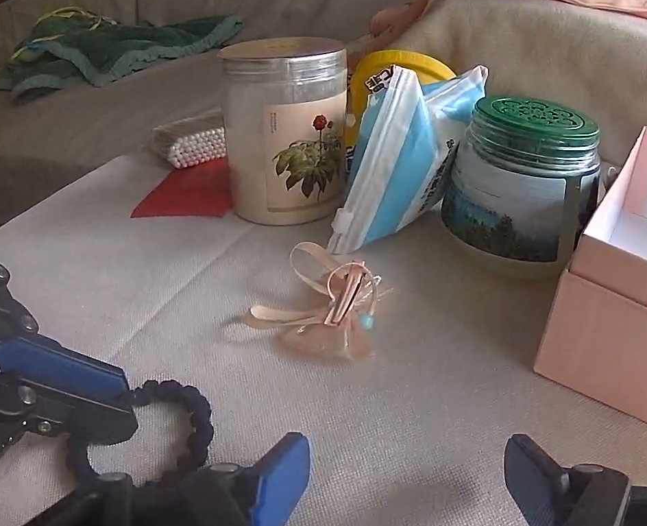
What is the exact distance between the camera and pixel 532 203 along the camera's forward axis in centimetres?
22.1

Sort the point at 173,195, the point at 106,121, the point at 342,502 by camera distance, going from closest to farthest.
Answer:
the point at 342,502
the point at 173,195
the point at 106,121

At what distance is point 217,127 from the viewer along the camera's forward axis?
37.9 centimetres

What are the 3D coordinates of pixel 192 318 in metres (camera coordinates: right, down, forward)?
(-0.062, 0.025, 0.235)

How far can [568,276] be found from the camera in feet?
0.548

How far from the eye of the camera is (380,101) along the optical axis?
0.785 feet

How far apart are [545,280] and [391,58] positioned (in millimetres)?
192

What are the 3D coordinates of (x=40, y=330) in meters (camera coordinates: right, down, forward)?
(-0.147, 0.030, 0.233)

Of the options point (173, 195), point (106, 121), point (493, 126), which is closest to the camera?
point (493, 126)

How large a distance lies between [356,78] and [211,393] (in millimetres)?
252

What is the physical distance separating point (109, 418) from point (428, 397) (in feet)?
0.397

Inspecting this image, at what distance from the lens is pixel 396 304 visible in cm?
23.6

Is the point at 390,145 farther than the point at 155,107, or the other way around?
the point at 155,107

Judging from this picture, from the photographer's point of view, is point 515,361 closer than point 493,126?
Yes

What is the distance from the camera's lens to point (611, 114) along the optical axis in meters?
0.343

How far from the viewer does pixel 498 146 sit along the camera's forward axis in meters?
0.225

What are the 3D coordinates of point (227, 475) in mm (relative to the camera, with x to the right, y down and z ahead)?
(-20, 41, 93)

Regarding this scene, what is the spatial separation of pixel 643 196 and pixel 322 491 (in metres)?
0.289

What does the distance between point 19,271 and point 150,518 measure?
261 millimetres

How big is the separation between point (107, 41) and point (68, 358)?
109.3 centimetres

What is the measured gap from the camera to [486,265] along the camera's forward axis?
24.7cm

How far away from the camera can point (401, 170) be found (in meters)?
0.246
